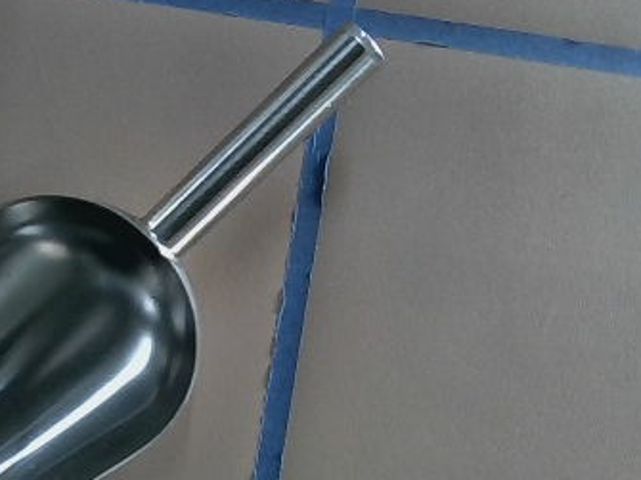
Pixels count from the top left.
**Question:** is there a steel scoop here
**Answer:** yes

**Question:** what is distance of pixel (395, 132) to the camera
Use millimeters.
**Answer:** 349 mm

